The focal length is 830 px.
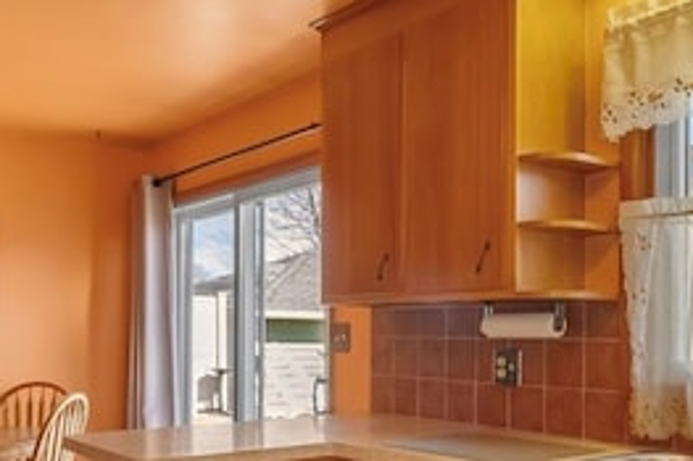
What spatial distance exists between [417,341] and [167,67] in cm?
159

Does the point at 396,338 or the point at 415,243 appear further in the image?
the point at 396,338

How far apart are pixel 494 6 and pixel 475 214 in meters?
0.56

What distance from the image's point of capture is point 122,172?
5.13m

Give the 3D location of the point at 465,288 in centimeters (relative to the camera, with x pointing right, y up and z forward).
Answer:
(33, -17, 232)

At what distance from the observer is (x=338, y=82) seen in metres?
2.89

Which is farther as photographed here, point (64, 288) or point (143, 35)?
point (64, 288)

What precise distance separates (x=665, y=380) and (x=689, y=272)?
29 centimetres

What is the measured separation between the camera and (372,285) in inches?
105

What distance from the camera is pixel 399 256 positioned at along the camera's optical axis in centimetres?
257

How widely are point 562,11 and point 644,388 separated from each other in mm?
1090

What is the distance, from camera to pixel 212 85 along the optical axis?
3.86 m

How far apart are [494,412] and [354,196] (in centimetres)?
84

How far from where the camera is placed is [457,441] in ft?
7.56

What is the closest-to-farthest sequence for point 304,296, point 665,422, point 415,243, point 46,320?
point 665,422, point 415,243, point 304,296, point 46,320

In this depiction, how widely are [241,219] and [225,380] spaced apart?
0.85 m

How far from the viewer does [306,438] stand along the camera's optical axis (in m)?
2.34

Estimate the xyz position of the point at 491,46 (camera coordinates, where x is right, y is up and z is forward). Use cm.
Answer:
(40, 49, 236)

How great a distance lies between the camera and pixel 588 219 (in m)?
2.41

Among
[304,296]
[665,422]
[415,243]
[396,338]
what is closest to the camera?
[665,422]

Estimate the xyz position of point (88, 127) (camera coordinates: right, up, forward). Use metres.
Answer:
(-1.40, 0.54, 4.65)

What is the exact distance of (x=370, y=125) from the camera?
273 centimetres

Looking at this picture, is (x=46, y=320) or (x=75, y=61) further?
(x=46, y=320)
